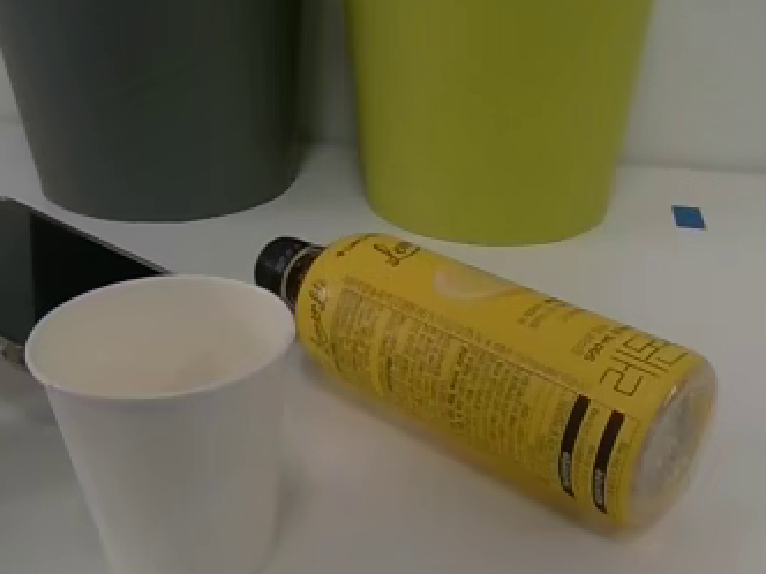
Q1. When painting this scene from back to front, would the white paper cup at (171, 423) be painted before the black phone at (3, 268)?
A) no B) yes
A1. A) no

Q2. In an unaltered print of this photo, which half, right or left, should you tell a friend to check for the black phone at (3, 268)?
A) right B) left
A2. B) left

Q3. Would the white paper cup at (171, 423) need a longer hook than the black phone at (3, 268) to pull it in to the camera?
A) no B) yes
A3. A) no

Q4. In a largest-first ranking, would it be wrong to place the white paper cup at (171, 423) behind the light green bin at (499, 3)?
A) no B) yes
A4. A) no

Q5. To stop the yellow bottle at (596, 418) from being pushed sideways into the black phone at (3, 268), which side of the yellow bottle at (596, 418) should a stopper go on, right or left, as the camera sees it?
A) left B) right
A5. A) left

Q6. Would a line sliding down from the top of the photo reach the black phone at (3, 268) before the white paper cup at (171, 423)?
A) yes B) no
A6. A) yes

